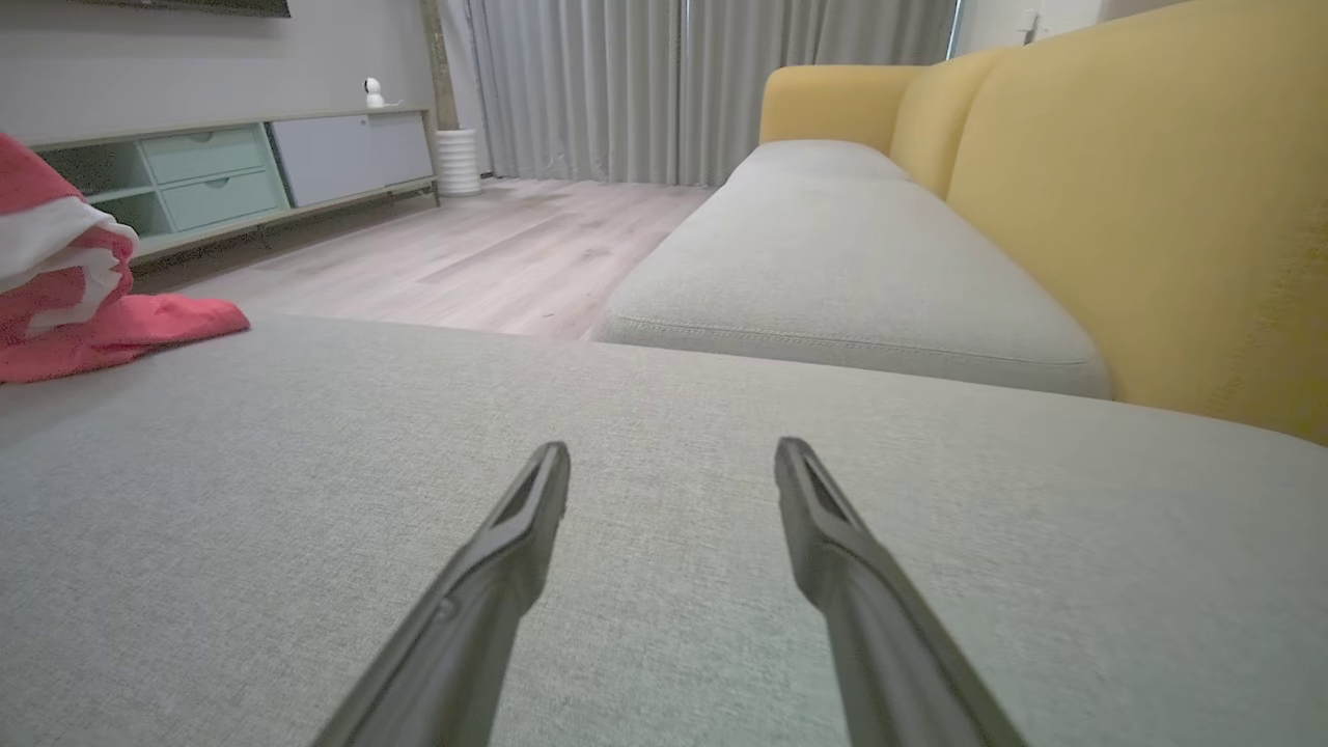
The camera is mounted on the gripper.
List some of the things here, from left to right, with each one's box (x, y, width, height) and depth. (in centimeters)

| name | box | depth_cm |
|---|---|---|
| TV cabinet | [26, 107, 412, 152] | 164.5 |
| white plant pot | [436, 130, 45, 67] | 302.9 |
| gray curtain | [471, 0, 482, 185] | 334.1 |
| yellow and gray sofa | [593, 0, 735, 443] | 52.7 |

